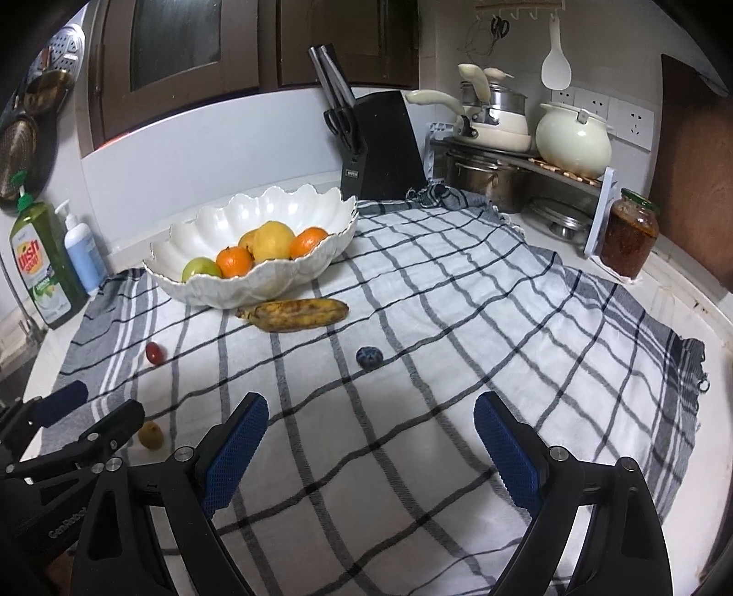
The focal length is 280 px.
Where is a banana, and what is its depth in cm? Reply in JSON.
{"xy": [281, 315], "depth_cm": 24.6}
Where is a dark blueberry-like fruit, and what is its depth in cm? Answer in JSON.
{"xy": [370, 356], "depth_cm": 22.2}
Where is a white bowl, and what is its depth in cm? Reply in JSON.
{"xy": [215, 230], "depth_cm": 38.9}
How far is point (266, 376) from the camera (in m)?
0.220
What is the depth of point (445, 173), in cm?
57.5
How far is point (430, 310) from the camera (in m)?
0.281
